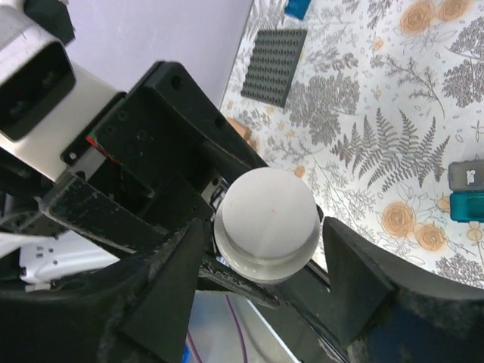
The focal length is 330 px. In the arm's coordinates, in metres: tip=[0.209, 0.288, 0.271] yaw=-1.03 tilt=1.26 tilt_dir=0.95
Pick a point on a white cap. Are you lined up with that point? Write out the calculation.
White cap: at (266, 219)
Where the gripper would land if lowered vertically: (262, 225)
Gap right in the image ≈ 0.015 m
Gap up in the image ≈ 0.002 m
Image right, in the arm's axes = (cos(yaw), sin(yaw)) = (cos(-1.03), sin(-1.03)) = (0.515, -0.857)
Image up, in the arm's axes = (-sin(yaw), cos(yaw)) = (0.857, 0.515)
Move = gap right · image right + gap up · image up = 0.015 · (0.515, -0.857) + 0.002 · (0.857, 0.515) = (0.009, -0.012) m
Goal = tip + move = (0.209, 0.288) + (0.009, -0.012) = (0.218, 0.276) m
Distance to move = √(0.009² + (-0.012)²) = 0.015 m
Lined up (within 0.02 m)? 0.015 < 0.02, so yes
